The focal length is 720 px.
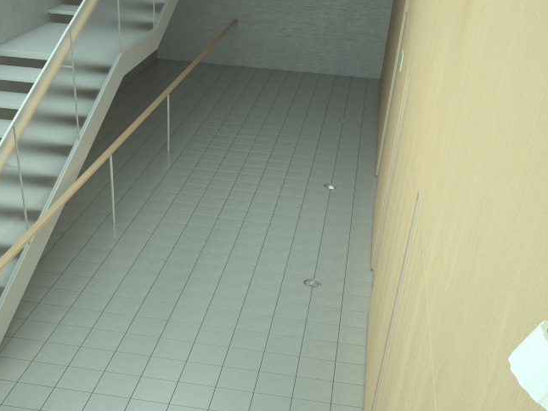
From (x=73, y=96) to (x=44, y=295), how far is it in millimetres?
1958

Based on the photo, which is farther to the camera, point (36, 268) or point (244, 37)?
point (244, 37)

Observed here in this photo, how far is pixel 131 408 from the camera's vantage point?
5.50m

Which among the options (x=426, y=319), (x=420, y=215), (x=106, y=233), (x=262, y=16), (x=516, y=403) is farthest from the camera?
(x=262, y=16)

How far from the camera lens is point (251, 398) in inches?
227

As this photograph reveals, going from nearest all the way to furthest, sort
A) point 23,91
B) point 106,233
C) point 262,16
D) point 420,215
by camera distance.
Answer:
point 420,215 < point 106,233 < point 23,91 < point 262,16

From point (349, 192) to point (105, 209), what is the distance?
129 inches

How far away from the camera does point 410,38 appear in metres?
7.75

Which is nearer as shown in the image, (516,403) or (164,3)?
(516,403)

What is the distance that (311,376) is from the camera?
20.1ft

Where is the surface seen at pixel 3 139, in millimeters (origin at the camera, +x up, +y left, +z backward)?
(508, 2161, -6081)

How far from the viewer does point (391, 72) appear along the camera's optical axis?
11.2 meters

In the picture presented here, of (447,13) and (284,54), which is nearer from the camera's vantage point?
(447,13)

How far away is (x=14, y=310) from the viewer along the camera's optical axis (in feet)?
20.6

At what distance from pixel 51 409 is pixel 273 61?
12116 mm

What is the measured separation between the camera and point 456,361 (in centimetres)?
225

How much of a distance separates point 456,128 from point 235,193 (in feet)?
22.4

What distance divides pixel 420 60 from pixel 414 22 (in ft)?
5.63

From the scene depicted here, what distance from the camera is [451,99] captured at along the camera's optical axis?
3639 millimetres

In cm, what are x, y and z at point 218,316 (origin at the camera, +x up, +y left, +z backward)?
(-103, 52, -696)

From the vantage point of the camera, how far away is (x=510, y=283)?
179 centimetres

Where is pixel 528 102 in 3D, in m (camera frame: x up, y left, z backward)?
(0.24, -0.64, -2.03)

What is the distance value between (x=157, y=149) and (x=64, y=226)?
120 inches
